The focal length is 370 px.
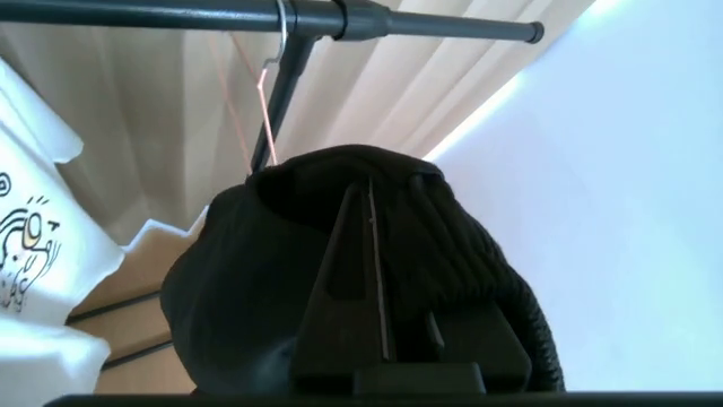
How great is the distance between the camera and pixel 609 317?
1060 millimetres

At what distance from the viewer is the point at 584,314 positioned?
1116 millimetres

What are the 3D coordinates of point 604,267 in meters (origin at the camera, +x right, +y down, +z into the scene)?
(0.704, 0.187, 1.043)

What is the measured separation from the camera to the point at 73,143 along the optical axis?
1.809 ft

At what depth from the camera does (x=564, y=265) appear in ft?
3.738

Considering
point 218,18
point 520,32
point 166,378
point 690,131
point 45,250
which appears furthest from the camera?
point 166,378

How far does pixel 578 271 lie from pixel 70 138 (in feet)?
4.168

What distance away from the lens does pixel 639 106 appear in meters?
0.894

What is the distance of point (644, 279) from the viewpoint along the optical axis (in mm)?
967

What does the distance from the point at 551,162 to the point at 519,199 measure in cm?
16.7

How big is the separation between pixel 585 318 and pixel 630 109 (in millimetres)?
626

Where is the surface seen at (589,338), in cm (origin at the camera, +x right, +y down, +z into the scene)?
(71.0, 42.2, 112.2)

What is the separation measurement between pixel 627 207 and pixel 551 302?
39.8cm

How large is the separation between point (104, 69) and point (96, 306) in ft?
2.768

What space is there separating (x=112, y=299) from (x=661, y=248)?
1.555m

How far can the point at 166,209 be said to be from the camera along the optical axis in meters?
1.112

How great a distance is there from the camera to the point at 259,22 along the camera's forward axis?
26.4 centimetres

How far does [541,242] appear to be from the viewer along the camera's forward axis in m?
1.183

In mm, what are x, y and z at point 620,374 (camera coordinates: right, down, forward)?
(770, 510, 1068)

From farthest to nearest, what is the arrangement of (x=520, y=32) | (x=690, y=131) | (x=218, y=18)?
(x=690, y=131) → (x=520, y=32) → (x=218, y=18)

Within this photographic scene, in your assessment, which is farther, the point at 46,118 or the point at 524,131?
the point at 524,131

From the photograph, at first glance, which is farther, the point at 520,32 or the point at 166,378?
the point at 166,378

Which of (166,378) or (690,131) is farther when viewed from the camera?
(166,378)
